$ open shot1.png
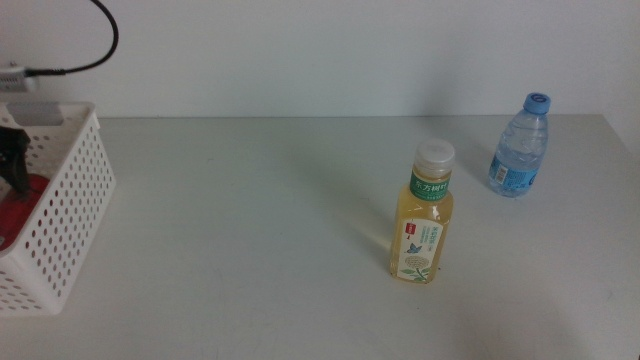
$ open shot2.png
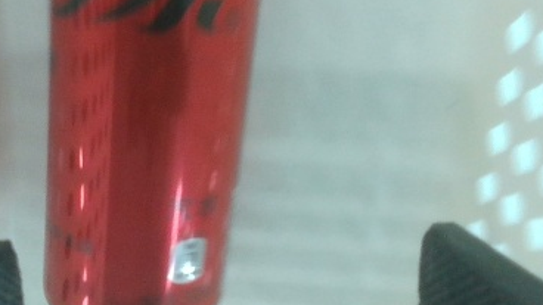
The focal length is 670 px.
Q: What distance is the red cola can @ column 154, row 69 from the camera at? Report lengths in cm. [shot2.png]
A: 16.2 cm
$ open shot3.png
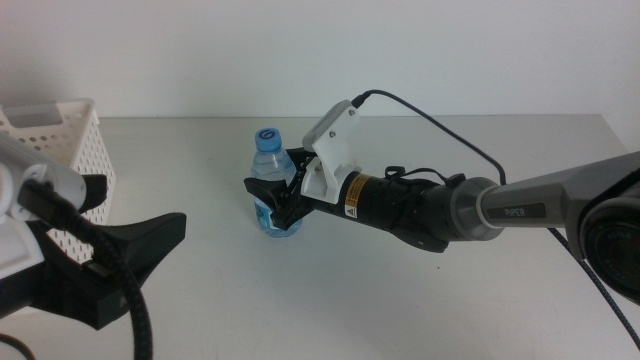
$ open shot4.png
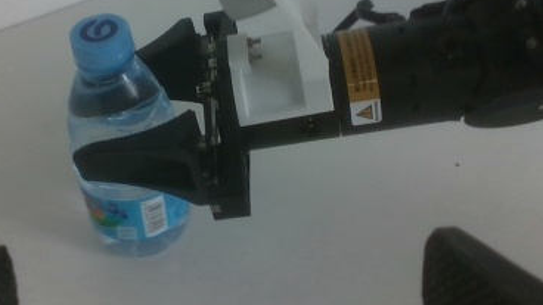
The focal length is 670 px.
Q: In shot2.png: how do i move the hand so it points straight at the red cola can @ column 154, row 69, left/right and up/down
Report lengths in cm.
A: left 1.7 cm and up 2.1 cm
